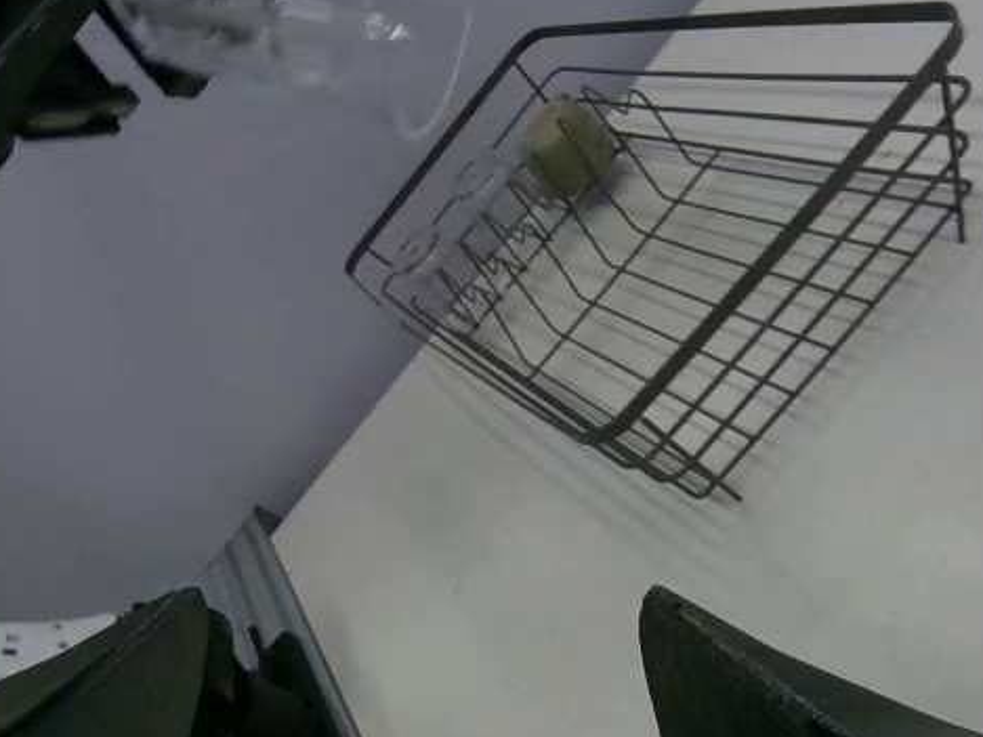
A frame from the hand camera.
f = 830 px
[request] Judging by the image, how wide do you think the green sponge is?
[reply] 6.8 cm
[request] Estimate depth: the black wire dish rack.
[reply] 54.3 cm
